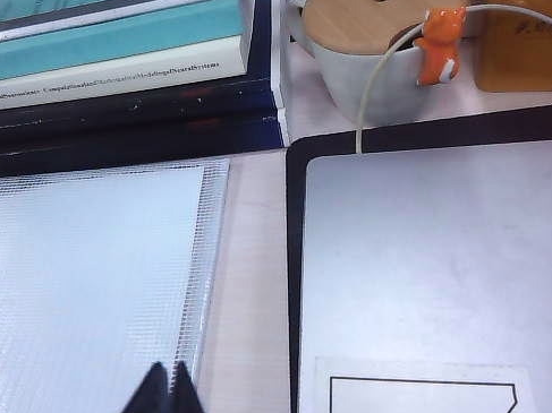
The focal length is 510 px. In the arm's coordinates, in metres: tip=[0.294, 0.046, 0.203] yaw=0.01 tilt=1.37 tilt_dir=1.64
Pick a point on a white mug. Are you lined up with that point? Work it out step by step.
White mug: at (351, 80)
Going straight down, the gripper lands: below the image
Offset right in the image ~ 0.060 m
Offset up in the image ~ 0.243 m
Image right, in the arm's axes = (cos(yaw), sin(yaw)) = (cos(0.01), sin(0.01)) = (1.000, 0.010)
Image up, in the arm's axes = (-sin(yaw), cos(yaw)) = (-0.010, 1.000)
Move = offset right * image right + offset up * image up = 0.060 * (1.000, 0.010) + 0.243 * (-0.010, 1.000) = (0.058, 0.244) m
Target = tip + move = (0.294, 0.046) + (0.058, 0.244) = (0.352, 0.290) m
Distance to move = sqrt(0.058**2 + 0.244**2) = 0.251 m
Lined up (within 0.02 m)? 0.251 >= 0.02, so no
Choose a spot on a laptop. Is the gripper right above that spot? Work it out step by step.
Laptop: at (436, 285)
Going straight down, the gripper lands: below the image
Offset right in the image ~ 0.076 m
Offset up in the image ~ 0.104 m
Image right, in the arm's axes = (cos(yaw), sin(yaw)) = (cos(0.01), sin(0.01)) = (1.000, 0.010)
Image up, in the arm's axes = (-sin(yaw), cos(yaw)) = (-0.010, 1.000)
Move = offset right * image right + offset up * image up = 0.076 * (1.000, 0.010) + 0.104 * (-0.010, 1.000) = (0.075, 0.105) m
Target = tip + move = (0.294, 0.046) + (0.075, 0.105) = (0.369, 0.151) m
Distance to move = sqrt(0.075**2 + 0.105**2) = 0.129 m
Lined up (within 0.02 m)? 0.129 >= 0.02, so no
